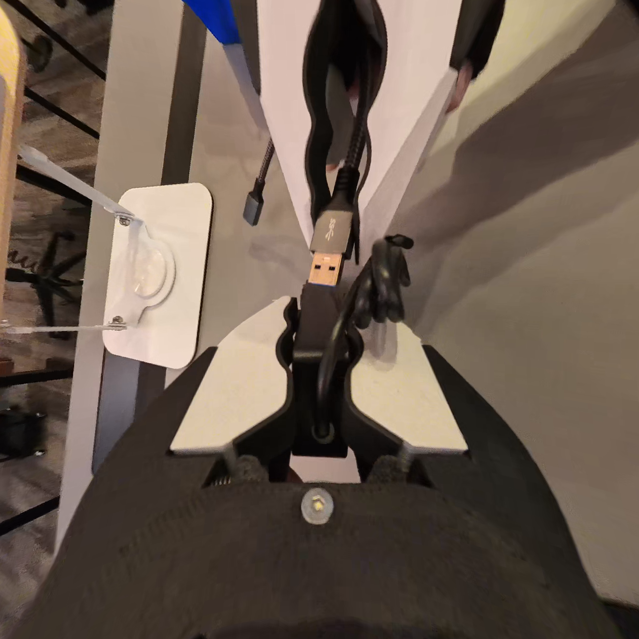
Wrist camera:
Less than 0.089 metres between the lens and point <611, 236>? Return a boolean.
False
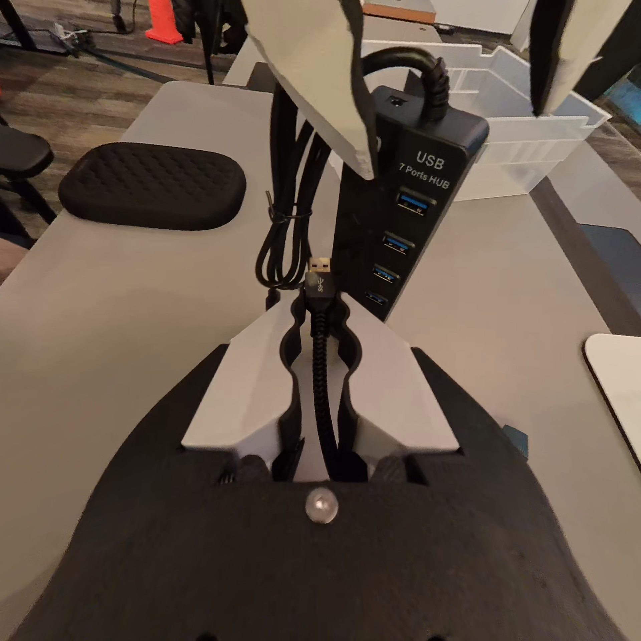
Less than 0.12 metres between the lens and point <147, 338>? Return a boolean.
False
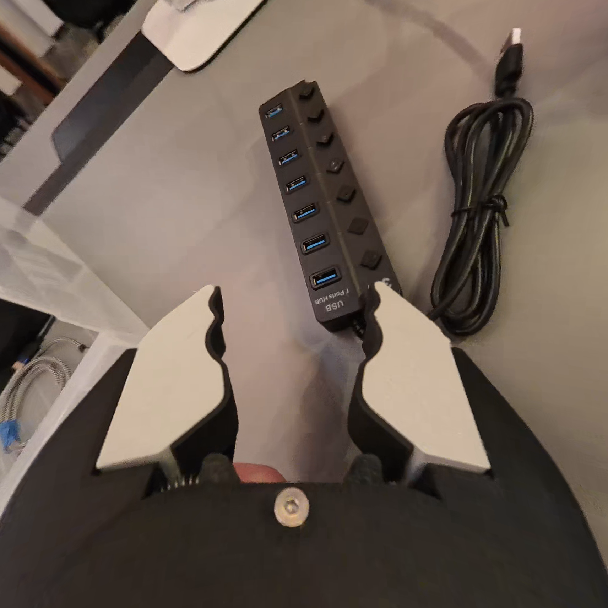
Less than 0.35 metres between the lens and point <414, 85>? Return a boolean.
True
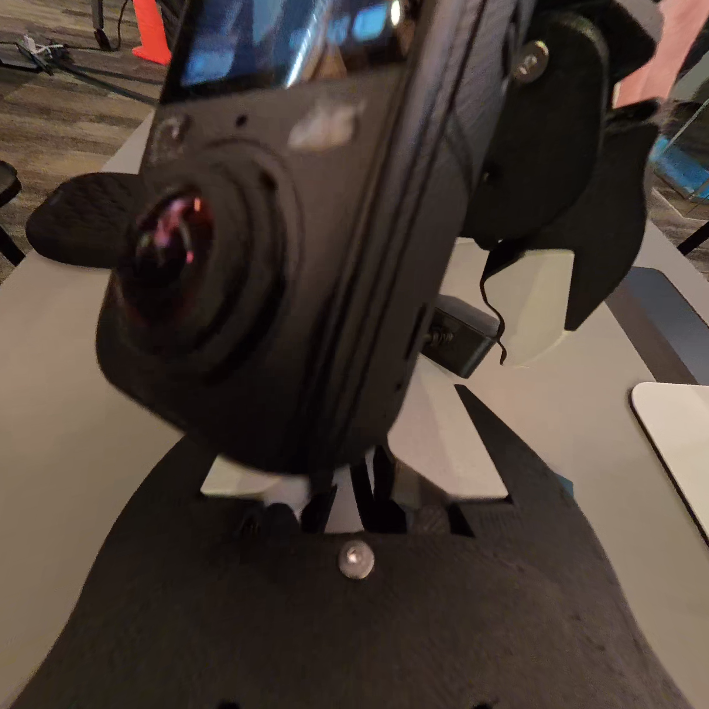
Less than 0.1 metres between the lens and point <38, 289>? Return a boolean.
False
